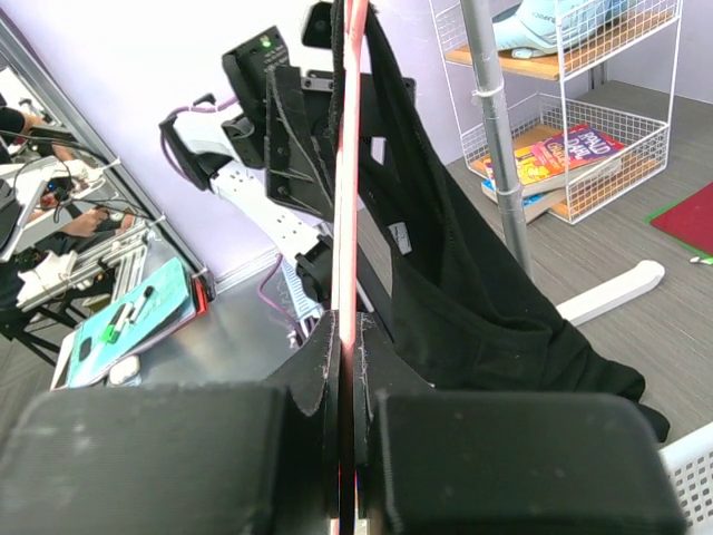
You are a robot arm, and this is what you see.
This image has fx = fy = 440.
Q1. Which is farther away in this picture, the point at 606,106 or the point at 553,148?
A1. the point at 606,106

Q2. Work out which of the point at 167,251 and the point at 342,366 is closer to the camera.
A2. the point at 342,366

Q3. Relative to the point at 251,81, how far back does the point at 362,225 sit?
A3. 55.8 centimeters

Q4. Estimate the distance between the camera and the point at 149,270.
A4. 117.2 centimeters

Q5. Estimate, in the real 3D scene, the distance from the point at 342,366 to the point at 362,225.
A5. 85.6 centimeters

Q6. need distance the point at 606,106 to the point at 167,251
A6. 114.0 centimeters

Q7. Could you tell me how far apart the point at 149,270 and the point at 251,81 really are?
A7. 92.9 centimeters

